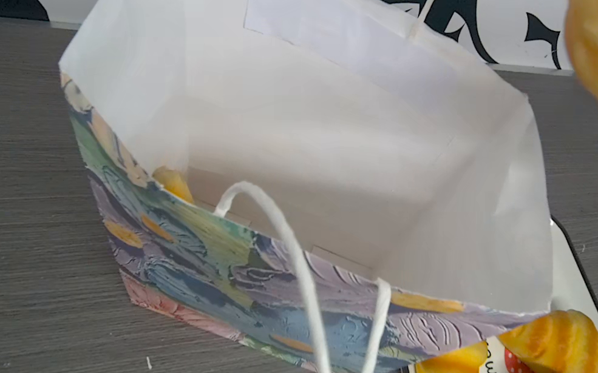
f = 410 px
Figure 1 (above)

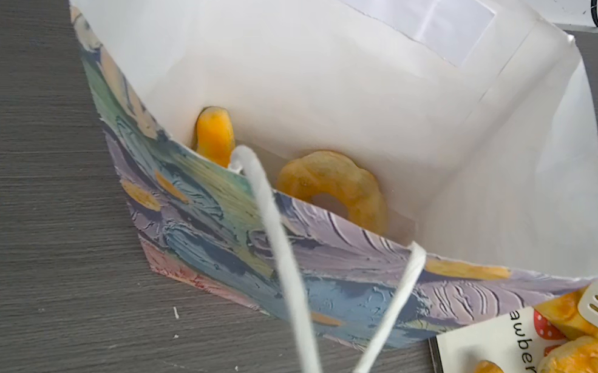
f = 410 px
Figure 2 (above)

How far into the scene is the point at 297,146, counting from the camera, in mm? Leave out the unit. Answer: 364
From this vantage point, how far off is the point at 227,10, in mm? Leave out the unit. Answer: 266
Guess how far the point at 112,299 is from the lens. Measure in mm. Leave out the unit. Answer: 361
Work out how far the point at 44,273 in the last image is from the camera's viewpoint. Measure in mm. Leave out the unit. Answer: 363
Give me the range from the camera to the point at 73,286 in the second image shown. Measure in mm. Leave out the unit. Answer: 361
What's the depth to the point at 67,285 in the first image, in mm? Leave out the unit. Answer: 378
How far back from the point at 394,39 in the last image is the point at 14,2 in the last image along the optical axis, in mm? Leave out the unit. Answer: 244
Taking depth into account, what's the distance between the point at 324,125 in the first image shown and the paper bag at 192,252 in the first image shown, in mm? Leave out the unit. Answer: 133
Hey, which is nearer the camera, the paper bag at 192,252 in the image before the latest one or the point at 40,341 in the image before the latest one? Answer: paper bag at 192,252 in the image before the latest one
